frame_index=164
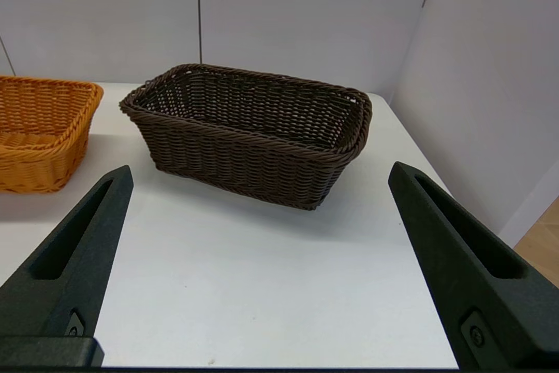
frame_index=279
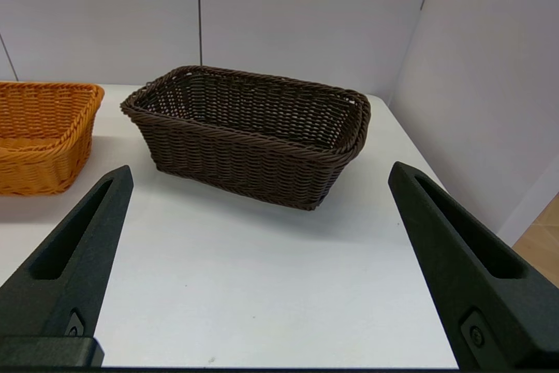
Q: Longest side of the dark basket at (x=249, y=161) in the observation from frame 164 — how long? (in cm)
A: 26.8 centimetres.
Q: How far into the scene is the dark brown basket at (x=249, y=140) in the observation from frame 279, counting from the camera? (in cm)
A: 33.7 centimetres.
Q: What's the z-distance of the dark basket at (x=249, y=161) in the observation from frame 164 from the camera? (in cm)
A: 36.1 centimetres.
